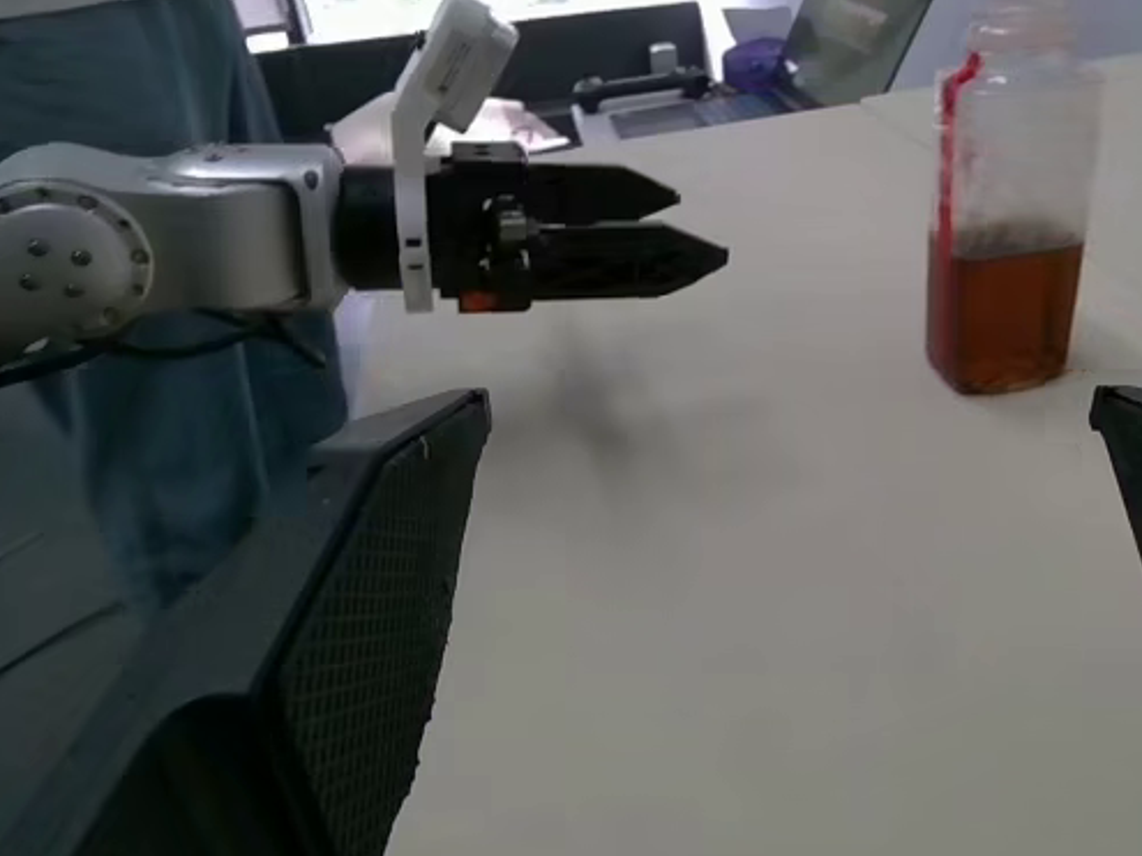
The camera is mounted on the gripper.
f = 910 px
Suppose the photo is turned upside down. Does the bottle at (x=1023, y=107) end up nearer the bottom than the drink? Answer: yes
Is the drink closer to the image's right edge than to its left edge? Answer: yes
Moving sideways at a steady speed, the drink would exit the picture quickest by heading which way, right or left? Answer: right
